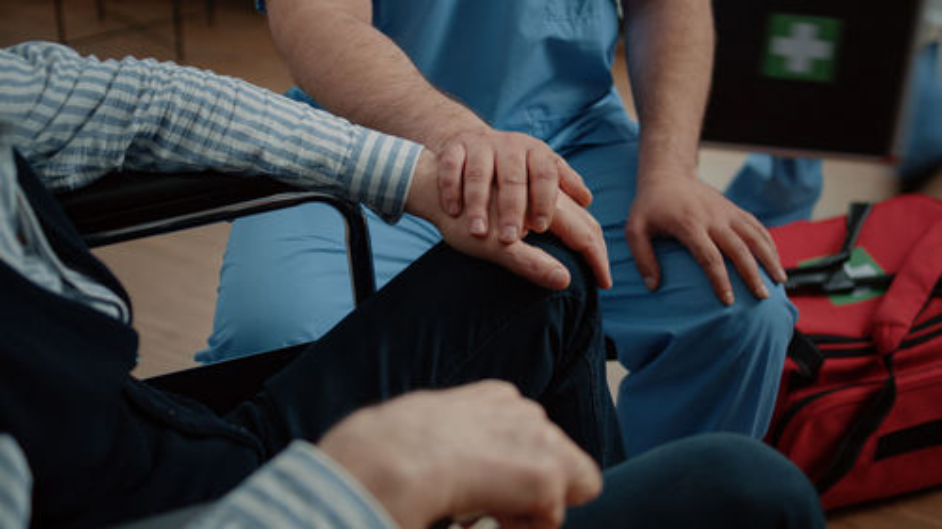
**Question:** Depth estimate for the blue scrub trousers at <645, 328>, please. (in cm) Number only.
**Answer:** 129.5

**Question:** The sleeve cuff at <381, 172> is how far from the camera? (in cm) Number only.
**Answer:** 111.6

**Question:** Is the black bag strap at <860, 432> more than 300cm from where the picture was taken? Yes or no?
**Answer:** No.

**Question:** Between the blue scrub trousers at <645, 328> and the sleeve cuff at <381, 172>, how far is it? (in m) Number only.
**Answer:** 0.338

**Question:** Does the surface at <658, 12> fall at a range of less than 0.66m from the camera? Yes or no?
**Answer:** No.

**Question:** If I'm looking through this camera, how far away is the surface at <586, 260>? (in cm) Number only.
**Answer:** 110.7

